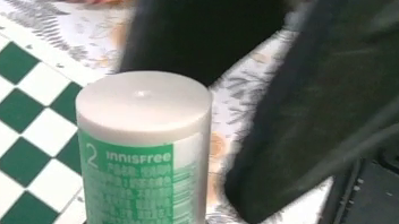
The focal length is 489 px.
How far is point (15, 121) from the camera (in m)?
0.440
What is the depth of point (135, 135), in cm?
7.4
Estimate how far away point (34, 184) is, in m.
0.416
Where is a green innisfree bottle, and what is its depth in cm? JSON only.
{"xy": [142, 191], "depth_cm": 8.0}
